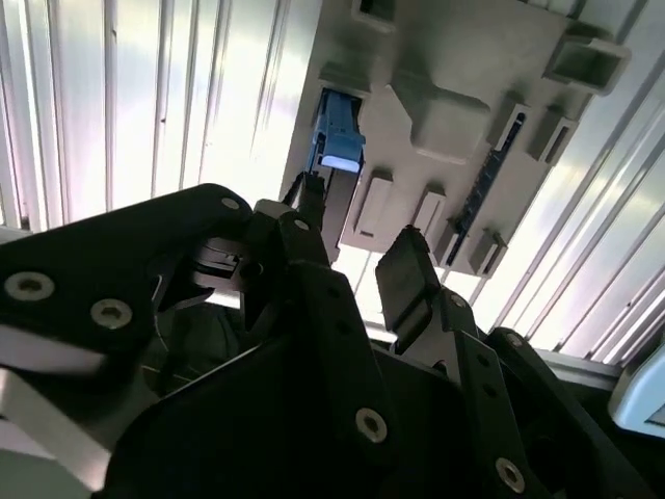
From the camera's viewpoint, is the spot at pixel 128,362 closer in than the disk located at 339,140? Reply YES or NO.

YES

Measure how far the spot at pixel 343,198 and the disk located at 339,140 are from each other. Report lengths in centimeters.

Looks like 2.7 centimeters.

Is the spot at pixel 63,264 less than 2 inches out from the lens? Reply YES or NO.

NO

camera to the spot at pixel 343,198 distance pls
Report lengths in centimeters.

About 19.5 centimeters.

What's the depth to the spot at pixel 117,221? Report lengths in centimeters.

Roughly 8.3 centimeters.

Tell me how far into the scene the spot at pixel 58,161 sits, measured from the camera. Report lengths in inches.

Somewhere near 13.9 inches.

